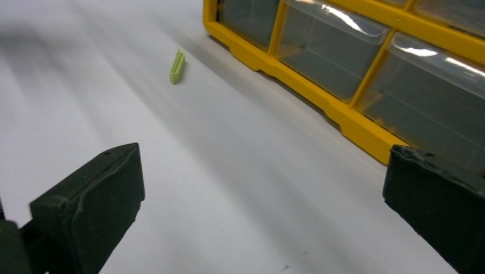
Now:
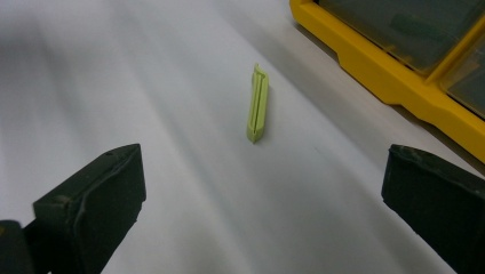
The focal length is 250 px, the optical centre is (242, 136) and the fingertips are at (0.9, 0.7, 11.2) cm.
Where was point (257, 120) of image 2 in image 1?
[176, 70]
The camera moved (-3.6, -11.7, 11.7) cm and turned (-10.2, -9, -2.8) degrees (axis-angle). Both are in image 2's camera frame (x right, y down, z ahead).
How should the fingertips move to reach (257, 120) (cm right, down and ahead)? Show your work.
Match in image 1: (176, 70)
Lens distortion: small
Without the rotation = (176, 70) rotated by (10.2, 9, 2.8) degrees = (218, 20)
Disparity in y = 20 − 120 = -100 px
Pixels from centre = 20 − 136 = -116 px
Depth = (focal length × move down − pixels from centre × move ahead) ÷ disparity = (250 × (-11.7) − (-116) × 11.7) ÷ (-100) = (-2925 − (-1357.2)) ÷ (-100) = -1567.8 ÷ (-100) = 15.7 cm
Right of the camera = (x − centre x) × depth ÷ focal length = (257 − 242) × 15.7 ÷ 250 = 0.9 cm
Down from the camera = (y − centre y) × depth ÷ focal length = (120 − 136) × 15.7 ÷ 250 = -1.0 cm
From the fingertips = (right, down, depth) − fingertips = (0.9, -1.0, 15.7) − (0.9, 0.7, 11.2) = (0.0, -1.7, 4.5) cm
Would the fingertips close on that exact spot? no
